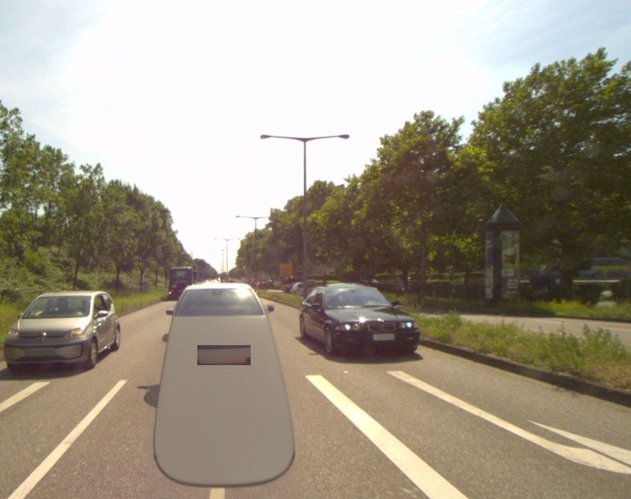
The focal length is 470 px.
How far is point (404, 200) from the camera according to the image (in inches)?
1478

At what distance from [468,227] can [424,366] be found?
24.8 m

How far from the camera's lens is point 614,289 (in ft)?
104

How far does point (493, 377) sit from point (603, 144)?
2736cm

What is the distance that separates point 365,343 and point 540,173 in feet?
109

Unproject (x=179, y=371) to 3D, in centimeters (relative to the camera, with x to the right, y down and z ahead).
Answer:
(-187, 164, 595)

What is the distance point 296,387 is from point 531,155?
108 ft

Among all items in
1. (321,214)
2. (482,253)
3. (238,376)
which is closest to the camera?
(238,376)

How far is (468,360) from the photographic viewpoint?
30.0ft

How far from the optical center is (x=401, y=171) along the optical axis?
112ft

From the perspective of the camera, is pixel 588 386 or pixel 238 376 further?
pixel 588 386

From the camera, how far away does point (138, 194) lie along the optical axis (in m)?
40.5

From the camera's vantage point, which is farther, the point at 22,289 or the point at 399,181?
the point at 399,181

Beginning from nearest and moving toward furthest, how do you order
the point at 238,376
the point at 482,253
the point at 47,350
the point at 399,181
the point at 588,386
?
1. the point at 238,376
2. the point at 588,386
3. the point at 47,350
4. the point at 399,181
5. the point at 482,253

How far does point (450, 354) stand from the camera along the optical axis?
9747 millimetres

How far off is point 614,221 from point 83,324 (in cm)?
3091

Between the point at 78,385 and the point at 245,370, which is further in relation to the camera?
the point at 78,385

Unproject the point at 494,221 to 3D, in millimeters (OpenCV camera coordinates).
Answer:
(8395, -1211, 26721)

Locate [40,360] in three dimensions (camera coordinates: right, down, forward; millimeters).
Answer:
(-4791, 1909, 7114)

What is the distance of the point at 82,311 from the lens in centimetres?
910

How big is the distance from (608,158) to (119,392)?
32.2 m

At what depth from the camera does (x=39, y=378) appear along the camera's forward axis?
7.48 meters

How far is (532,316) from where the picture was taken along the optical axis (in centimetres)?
2333
